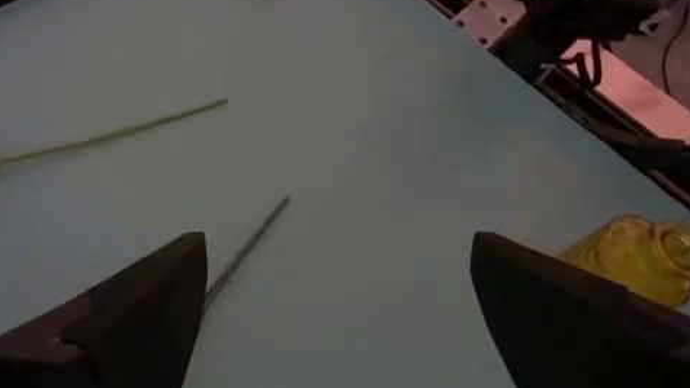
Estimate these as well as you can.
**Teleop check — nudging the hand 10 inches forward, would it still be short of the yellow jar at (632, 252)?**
No.

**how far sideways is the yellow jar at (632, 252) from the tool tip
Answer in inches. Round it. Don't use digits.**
Nine inches right.

